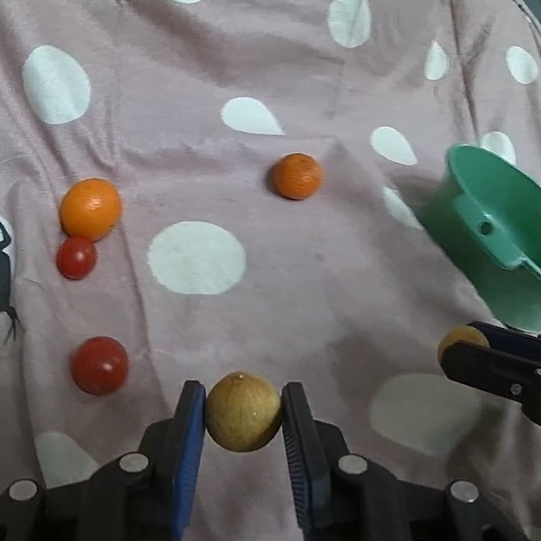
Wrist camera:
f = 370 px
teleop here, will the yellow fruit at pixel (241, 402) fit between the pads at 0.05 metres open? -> yes
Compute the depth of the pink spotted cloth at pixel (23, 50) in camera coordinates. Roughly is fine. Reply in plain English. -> Roughly 0.19 metres.
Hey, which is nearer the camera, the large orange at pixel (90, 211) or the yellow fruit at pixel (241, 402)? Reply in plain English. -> Looks like the yellow fruit.
